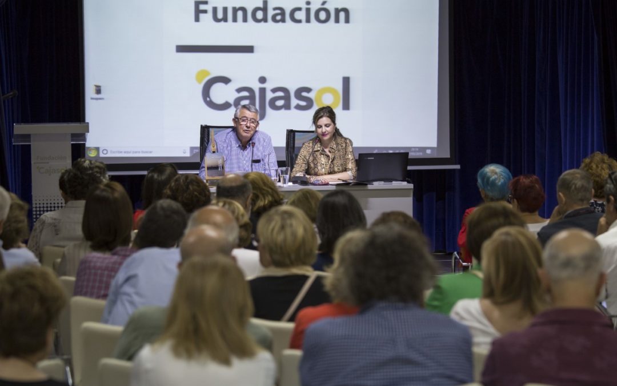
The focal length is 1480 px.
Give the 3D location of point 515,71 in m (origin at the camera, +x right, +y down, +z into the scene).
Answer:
(2.33, -1.37, 16.73)

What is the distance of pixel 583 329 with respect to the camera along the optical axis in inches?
143

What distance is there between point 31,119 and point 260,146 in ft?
11.3

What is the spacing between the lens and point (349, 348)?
356 centimetres

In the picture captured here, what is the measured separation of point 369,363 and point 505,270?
0.86 m

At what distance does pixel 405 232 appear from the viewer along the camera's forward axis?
3831 millimetres

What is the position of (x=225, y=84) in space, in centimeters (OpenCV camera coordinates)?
(-83, -107, 1474)

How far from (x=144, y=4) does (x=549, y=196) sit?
5.22 meters

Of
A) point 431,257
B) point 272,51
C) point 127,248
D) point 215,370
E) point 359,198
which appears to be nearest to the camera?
point 215,370

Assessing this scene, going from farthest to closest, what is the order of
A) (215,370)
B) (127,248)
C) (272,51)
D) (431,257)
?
(272,51) → (127,248) → (431,257) → (215,370)

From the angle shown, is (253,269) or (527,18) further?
(527,18)

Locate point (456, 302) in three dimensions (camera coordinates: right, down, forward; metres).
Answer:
(0.50, 0.37, 5.01)

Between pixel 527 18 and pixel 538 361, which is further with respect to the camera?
pixel 527 18

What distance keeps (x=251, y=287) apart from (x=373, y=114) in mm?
10226

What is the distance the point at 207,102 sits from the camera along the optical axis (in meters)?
14.7

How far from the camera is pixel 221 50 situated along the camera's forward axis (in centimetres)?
1468

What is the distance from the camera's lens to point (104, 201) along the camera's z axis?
6.36m

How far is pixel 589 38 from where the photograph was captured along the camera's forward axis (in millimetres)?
15933

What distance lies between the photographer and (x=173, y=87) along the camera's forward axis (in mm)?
14563

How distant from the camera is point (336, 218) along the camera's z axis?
6.40 metres

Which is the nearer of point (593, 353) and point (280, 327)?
point (593, 353)

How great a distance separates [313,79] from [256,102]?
635 mm

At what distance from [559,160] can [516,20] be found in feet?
5.36
